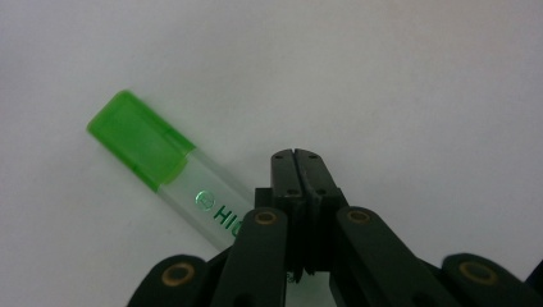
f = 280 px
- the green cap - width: 1.0 in
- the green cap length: 1.8 in
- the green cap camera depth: 4.8 in
